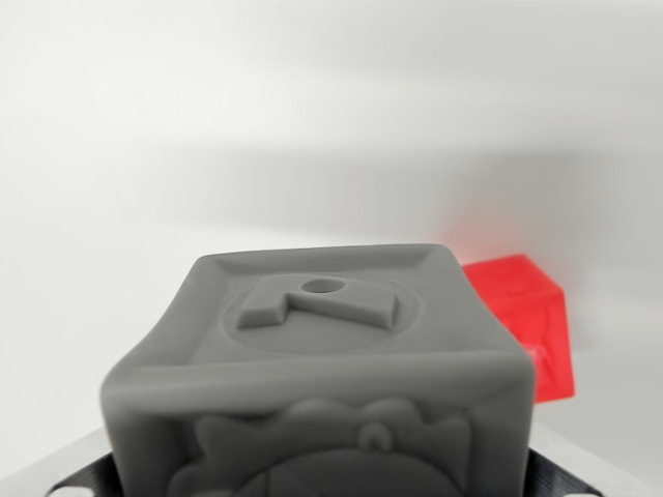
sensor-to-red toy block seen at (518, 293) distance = 237 millimetres.
